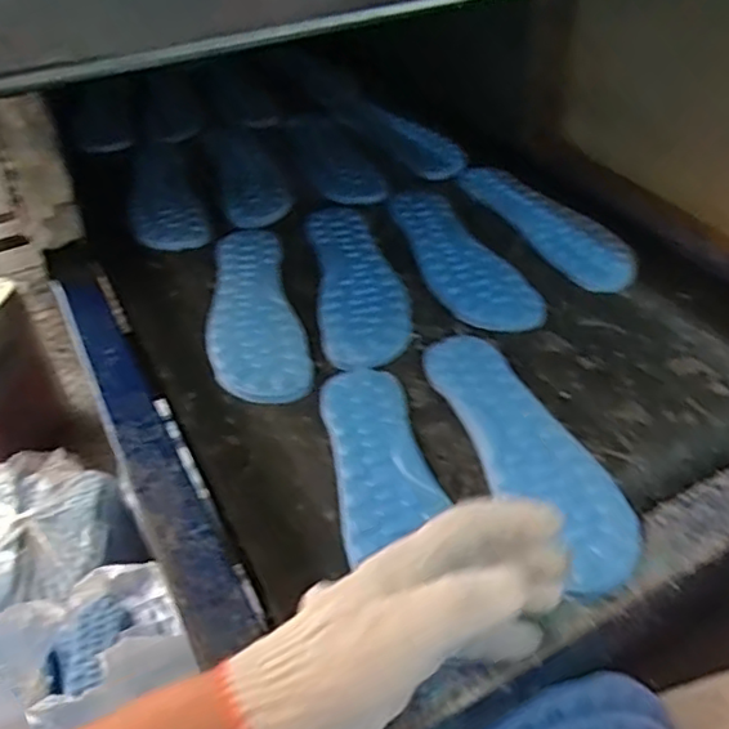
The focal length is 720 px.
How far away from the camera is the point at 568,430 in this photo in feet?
1.78

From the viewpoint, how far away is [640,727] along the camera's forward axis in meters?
0.43

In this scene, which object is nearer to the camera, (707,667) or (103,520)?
(707,667)

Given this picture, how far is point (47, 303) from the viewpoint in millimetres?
1731

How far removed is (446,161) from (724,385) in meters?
0.44

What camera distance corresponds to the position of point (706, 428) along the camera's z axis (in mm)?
551

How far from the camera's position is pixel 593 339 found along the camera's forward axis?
63.1 centimetres

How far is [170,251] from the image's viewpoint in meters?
0.74

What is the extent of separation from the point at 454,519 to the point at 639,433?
0.29 metres

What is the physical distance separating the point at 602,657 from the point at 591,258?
39.0cm

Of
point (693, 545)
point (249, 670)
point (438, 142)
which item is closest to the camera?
point (249, 670)

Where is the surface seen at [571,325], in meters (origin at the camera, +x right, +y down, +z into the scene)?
(0.185, -0.035, 0.645)

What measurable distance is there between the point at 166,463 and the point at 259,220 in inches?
13.51

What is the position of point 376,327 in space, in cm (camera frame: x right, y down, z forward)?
(1.1, -3.2, 63.8)

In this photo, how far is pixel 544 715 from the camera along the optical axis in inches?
17.13

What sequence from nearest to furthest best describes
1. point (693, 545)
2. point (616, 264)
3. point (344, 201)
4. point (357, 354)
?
point (693, 545), point (357, 354), point (616, 264), point (344, 201)

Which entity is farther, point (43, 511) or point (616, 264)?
point (43, 511)

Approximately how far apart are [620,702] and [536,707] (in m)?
0.05

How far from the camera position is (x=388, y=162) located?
87.5 centimetres

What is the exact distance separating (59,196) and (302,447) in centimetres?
32.0

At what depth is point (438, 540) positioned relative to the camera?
12.02 inches

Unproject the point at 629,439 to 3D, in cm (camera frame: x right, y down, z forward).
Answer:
(20.0, 5.7, 54.4)

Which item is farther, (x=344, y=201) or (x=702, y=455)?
(x=344, y=201)
